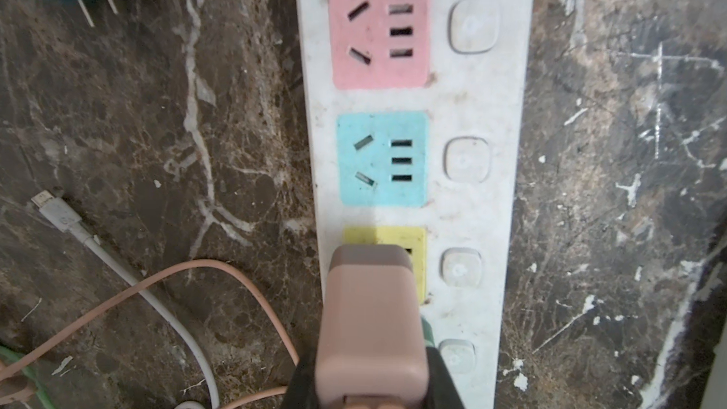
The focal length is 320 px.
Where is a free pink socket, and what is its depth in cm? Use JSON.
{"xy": [380, 29], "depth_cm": 10.9}
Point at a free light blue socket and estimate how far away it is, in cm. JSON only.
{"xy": [383, 159], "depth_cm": 12.1}
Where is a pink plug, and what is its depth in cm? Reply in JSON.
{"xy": [373, 317], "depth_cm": 8.0}
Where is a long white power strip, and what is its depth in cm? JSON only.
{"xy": [475, 212], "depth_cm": 12.3}
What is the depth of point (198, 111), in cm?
15.7
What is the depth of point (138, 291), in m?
0.181
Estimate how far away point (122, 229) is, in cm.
18.1
